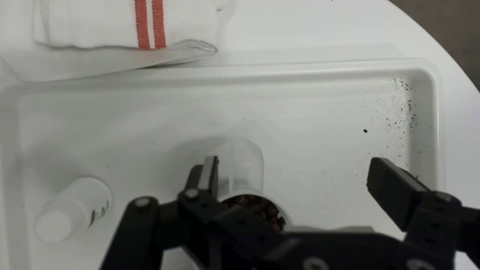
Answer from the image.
If the picture were reflected across its vertical centre line, is the jar @ <263, 210> then to the right or left of the small pale bottle @ <75, 210>? left
Where should a robot be, left or right of the small pale bottle @ <75, 210>, to pull it away from the side edge of the picture it's nearest? right
